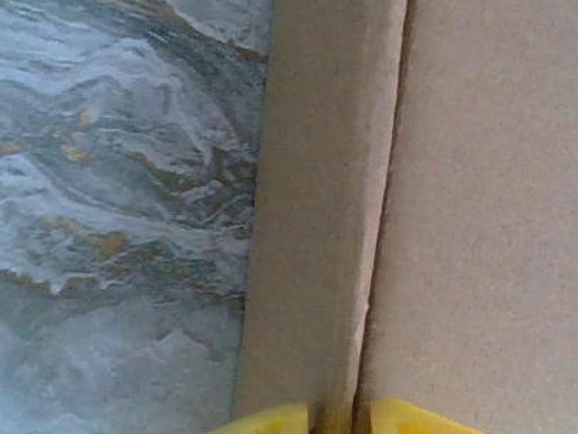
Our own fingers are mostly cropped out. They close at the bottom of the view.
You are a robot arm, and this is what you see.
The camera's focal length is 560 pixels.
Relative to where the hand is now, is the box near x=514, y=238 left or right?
Right
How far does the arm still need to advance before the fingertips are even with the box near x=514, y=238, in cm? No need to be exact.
2 centimeters
